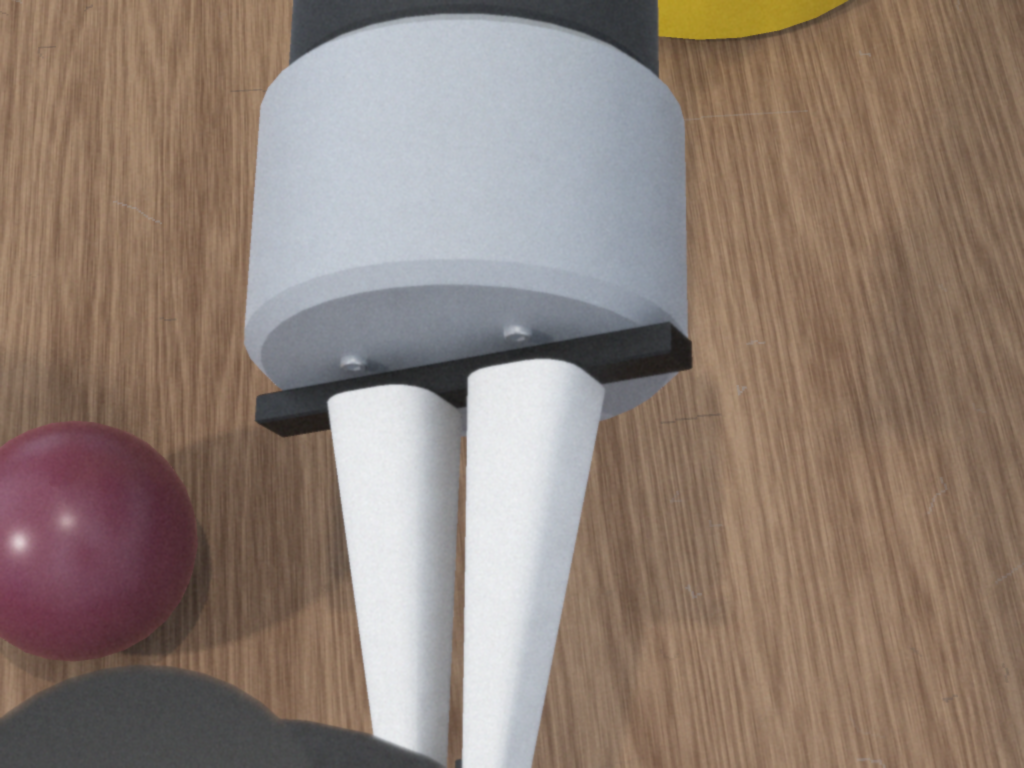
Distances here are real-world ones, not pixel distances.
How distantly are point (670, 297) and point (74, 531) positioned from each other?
0.536 ft

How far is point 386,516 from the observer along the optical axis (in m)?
0.362

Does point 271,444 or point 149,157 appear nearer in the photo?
point 271,444

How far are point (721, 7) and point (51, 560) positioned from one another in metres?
0.261

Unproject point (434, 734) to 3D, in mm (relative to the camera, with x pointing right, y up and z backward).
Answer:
(-14, -61, -353)

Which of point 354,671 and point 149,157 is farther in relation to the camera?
point 149,157

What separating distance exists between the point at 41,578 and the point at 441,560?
0.128 meters

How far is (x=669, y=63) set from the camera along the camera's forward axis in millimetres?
602

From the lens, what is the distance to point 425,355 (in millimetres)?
371

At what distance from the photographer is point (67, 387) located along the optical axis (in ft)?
1.764

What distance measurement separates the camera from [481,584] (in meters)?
0.349

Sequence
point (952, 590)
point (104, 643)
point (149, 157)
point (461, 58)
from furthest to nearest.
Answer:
point (149, 157), point (952, 590), point (104, 643), point (461, 58)

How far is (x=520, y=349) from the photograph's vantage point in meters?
0.366

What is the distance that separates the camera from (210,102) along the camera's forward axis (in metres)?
0.591

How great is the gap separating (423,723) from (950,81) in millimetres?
324

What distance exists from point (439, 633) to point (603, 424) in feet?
0.593

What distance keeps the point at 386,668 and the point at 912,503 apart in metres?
0.212

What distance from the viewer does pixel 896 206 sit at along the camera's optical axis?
0.575 metres

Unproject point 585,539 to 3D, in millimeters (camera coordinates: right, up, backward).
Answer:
(19, -40, -516)

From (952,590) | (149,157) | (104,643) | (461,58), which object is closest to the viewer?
(461,58)

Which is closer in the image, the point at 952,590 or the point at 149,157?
the point at 952,590

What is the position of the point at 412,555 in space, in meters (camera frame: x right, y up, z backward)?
(-0.018, -0.030, -0.359)

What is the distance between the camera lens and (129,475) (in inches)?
18.27
